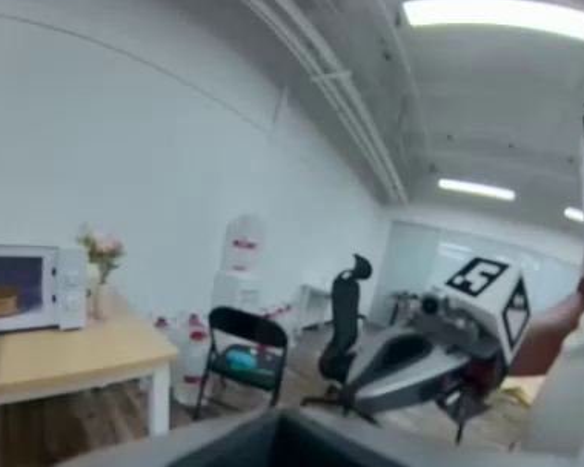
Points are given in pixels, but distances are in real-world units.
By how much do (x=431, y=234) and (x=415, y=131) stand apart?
6.587ft

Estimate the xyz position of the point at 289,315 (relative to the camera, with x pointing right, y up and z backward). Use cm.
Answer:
(-1.9, -90.5, -245.4)

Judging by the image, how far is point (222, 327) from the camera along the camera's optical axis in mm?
1071

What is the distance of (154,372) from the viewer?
0.518 metres

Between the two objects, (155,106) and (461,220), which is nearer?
(155,106)

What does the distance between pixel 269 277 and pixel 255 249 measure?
616 millimetres

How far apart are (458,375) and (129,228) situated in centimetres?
163.5

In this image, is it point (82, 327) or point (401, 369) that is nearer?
point (401, 369)

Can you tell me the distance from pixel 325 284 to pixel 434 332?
3.302m

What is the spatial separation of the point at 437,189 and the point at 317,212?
3.236 m

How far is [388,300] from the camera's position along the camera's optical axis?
174.47 inches

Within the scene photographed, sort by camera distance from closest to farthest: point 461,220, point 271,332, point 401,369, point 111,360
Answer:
point 401,369, point 111,360, point 271,332, point 461,220

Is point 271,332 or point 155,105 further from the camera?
point 155,105

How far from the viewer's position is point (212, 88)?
1691mm

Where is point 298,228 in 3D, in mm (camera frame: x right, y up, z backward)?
(81, 66, -2751)

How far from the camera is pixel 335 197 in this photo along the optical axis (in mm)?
3387

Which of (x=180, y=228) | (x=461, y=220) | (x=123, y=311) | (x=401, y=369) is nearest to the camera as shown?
(x=401, y=369)

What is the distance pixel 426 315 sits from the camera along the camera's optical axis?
0.202 metres

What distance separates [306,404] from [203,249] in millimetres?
1417

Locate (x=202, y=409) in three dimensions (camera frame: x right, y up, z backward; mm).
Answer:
(-564, -1075, -1104)

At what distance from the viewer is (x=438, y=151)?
3920 mm

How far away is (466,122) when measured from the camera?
291.5cm

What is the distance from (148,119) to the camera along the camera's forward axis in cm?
134.1
